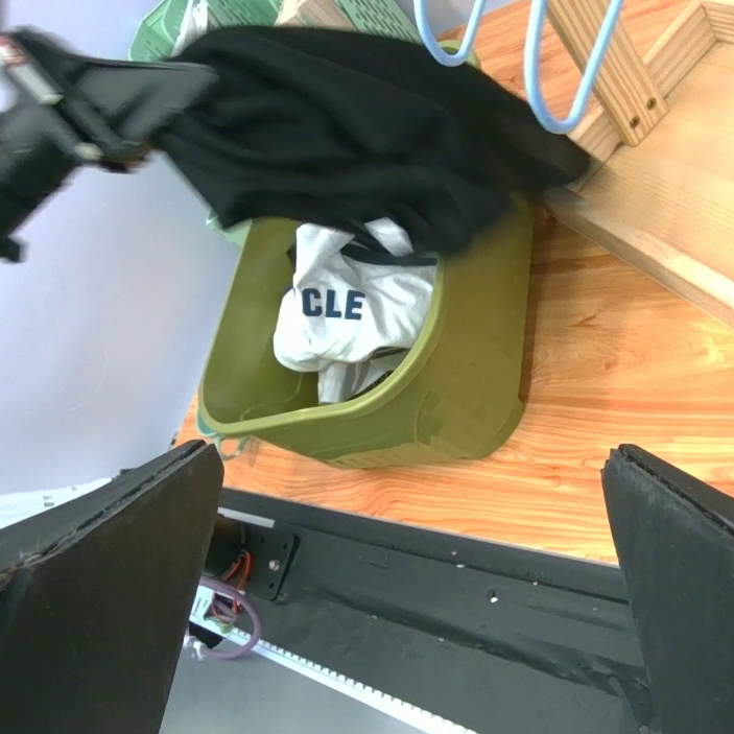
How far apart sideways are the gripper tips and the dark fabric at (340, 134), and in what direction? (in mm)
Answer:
Left: 48 mm.
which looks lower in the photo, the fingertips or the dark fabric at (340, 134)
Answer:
The fingertips.
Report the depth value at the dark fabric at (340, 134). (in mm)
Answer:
470 mm.
